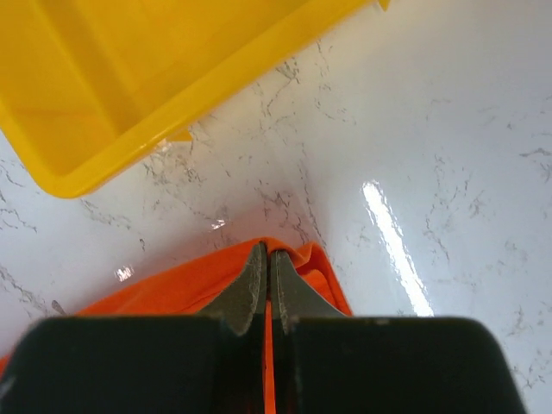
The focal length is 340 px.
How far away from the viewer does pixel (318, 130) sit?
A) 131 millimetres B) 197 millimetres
B
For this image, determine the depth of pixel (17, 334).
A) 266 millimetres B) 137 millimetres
A
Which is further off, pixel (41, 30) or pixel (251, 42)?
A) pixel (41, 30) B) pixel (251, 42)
A
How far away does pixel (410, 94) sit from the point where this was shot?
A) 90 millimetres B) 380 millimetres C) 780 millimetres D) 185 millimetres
D
